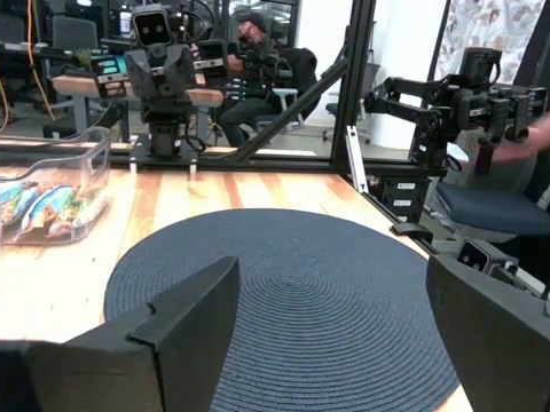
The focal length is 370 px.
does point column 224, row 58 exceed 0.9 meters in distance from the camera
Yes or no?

No

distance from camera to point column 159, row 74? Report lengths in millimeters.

Roughly 514 millimeters

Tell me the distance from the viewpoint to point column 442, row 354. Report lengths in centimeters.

Roughly 32.1 centimeters

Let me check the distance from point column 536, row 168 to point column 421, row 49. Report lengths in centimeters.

Roughly 179.8 centimeters

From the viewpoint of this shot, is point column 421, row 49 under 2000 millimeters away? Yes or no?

No

